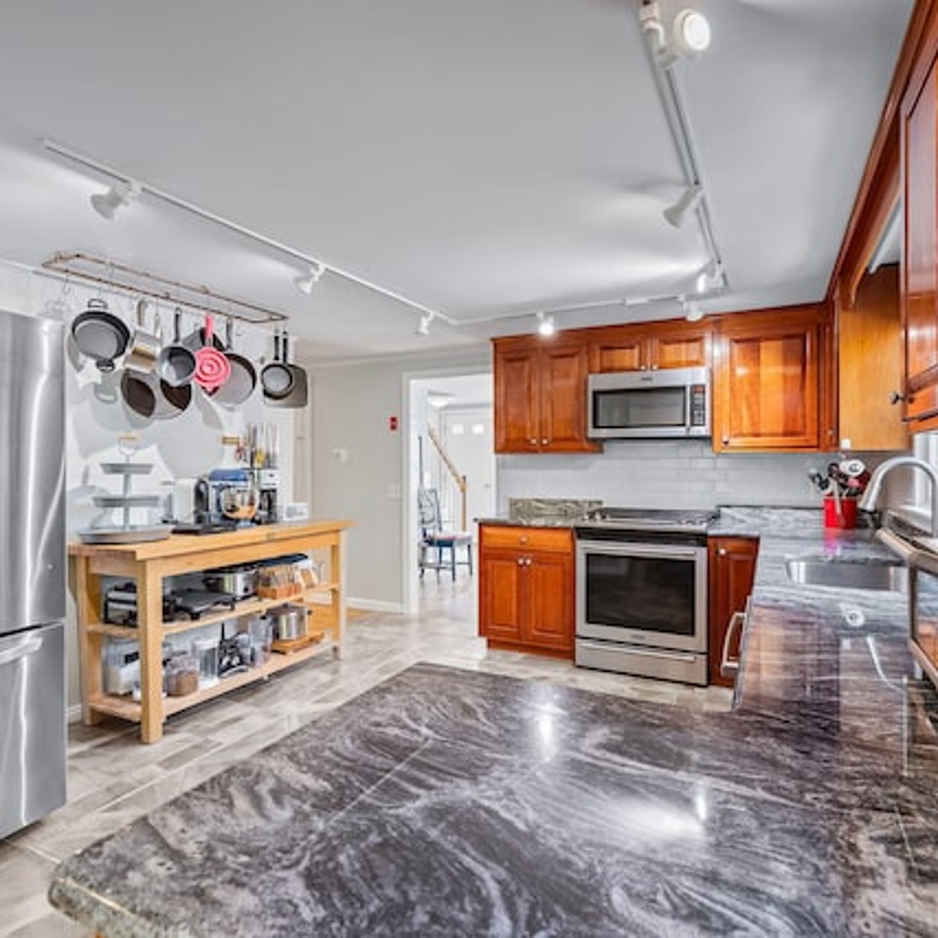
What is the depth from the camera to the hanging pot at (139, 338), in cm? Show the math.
Opposite edges: (147, 301), (133, 371)
Physical size parallel to the image plane ~ 36.8 cm
Size in pixels = sqrt((147 - 133)**2 + (371 - 301)**2) = 71 px
Focal length ~ 600 px
Depth = focal length * physical size / size in pixels = 600 * 36.8 / 71 = 311.0 cm
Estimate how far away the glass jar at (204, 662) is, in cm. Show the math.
Opposite edges: (206, 637), (205, 687)
Physical size parallel to the image plane ~ 26.8 cm
Size in pixels = sqrt((206 - 205)**2 + (687 - 637)**2) = 50 px
Depth = focal length * physical size / size in pixels = 600 * 26.8 / 50 = 321.6 cm
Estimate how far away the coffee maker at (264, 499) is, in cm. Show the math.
Opposite edges: (265, 468), (266, 523)
Physical size parallel to the image plane ~ 35.6 cm
Size in pixels = sqrt((266 - 265)**2 + (523 - 468)**2) = 55 px
Depth = focal length * physical size / size in pixels = 600 * 35.6 / 55 = 388.4 cm
